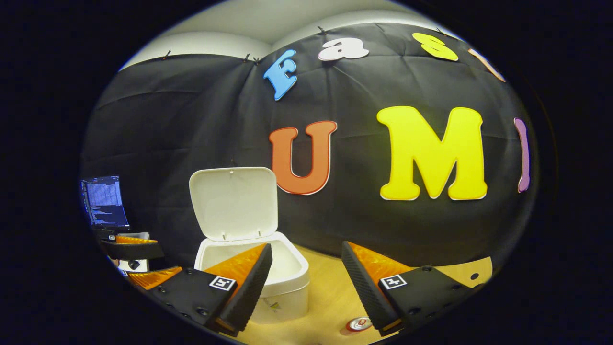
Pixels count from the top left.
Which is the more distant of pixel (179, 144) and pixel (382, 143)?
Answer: pixel (179, 144)
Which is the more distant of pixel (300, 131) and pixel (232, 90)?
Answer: pixel (232, 90)
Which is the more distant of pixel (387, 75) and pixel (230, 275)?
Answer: pixel (387, 75)
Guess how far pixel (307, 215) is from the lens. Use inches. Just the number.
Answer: 23.2
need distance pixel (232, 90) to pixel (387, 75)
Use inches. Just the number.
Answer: 35.9
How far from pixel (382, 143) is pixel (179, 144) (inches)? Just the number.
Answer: 35.6
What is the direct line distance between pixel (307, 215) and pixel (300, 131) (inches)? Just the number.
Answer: 15.1
